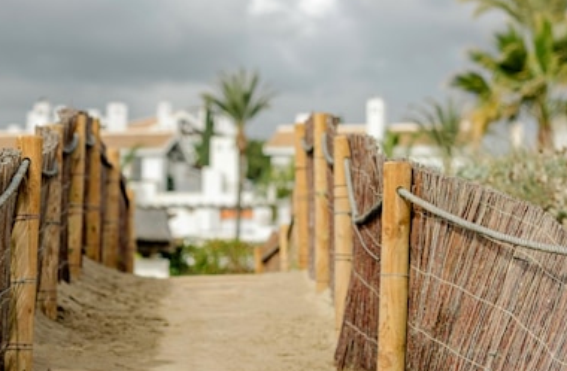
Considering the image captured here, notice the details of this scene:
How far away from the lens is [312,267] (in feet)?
35.2

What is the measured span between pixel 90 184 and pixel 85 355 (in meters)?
4.13

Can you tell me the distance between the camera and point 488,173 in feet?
40.4

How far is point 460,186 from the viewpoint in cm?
573

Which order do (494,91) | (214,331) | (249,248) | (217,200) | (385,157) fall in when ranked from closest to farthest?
(385,157) → (214,331) → (494,91) → (249,248) → (217,200)

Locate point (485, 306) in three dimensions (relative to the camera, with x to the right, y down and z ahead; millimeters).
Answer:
(993, 595, 5564)

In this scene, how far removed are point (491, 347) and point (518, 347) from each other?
0.19 meters

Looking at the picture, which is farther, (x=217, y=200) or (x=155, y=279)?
(x=217, y=200)

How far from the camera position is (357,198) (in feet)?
24.2

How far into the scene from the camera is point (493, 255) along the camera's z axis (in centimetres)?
552

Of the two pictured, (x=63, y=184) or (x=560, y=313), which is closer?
(x=560, y=313)

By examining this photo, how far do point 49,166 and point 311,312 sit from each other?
2.86 metres

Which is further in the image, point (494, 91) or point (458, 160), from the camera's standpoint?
point (494, 91)

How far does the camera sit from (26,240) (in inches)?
251

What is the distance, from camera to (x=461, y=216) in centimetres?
573

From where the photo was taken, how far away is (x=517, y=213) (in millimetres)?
5469

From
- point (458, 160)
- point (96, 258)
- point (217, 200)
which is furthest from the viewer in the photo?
point (217, 200)

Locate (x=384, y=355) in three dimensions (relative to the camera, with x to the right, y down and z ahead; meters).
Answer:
(0.55, 0.92, 6.11)

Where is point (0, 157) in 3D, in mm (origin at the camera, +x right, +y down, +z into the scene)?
(-1547, -155, 6071)

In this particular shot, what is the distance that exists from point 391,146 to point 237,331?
28.2 m

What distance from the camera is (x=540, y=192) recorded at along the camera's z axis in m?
11.1

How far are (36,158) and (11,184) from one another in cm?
58

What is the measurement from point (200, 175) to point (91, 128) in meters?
41.8
